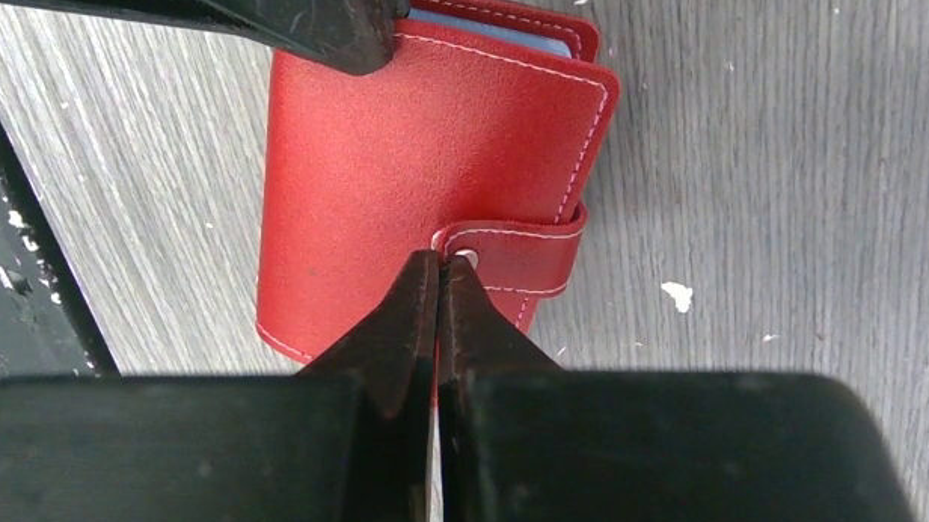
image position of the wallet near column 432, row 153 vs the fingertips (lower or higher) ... higher
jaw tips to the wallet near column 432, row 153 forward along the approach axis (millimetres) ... 17
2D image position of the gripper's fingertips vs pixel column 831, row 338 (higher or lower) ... higher
